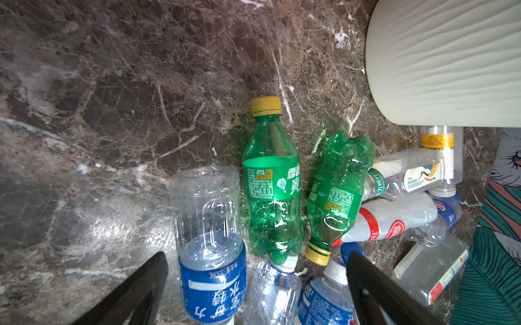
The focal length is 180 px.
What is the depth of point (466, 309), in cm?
54.9
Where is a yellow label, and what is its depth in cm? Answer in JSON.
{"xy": [433, 141], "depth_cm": 34.5}
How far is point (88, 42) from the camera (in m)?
0.15
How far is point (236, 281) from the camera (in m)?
0.16
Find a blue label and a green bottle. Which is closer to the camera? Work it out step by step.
Blue label: at (214, 290), depth ≈ 15.1 cm
Green bottle: at (270, 157), depth ≈ 17.4 cm
Comparison: 15.1 < 17.4
Closer to the camera: blue label
